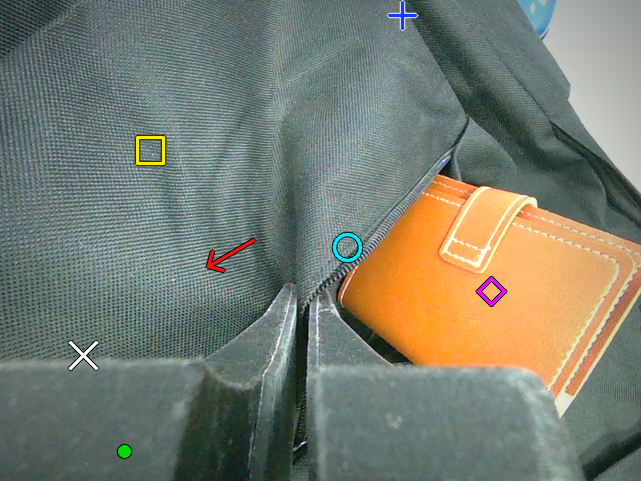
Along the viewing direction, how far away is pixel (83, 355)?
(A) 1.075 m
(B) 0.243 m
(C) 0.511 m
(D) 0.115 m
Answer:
(D)
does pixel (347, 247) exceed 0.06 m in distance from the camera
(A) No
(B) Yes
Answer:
(B)
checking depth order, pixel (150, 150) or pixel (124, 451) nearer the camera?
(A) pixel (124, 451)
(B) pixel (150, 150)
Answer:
(A)
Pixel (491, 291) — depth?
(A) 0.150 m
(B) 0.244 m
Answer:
(A)
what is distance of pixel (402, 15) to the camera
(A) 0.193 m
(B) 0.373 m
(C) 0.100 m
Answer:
(A)
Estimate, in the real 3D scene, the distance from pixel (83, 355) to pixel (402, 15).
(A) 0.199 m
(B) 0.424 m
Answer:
(A)
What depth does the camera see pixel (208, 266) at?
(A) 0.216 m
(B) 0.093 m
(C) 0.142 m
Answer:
(C)
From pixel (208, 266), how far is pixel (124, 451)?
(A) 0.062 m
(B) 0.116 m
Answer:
(B)
